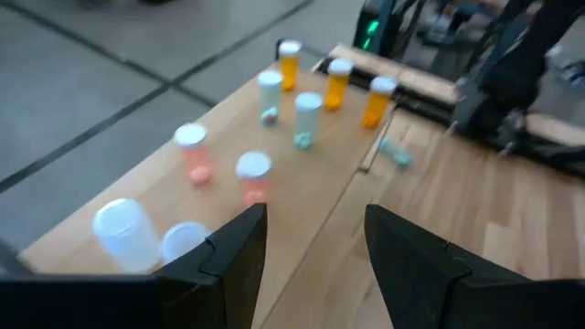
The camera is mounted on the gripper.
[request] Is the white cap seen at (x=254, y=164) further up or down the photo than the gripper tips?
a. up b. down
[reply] a. up
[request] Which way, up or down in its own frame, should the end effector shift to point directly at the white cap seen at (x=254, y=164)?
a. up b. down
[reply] b. down
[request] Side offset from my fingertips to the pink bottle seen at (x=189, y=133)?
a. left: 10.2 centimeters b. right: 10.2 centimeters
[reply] a. left: 10.2 centimeters
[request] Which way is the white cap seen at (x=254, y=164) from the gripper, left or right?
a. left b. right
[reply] a. left
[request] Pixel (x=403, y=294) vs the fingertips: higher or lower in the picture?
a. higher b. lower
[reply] b. lower
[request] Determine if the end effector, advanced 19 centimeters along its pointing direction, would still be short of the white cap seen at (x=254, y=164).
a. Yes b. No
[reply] b. No
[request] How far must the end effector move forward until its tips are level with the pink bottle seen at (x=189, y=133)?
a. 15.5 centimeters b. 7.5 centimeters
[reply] a. 15.5 centimeters
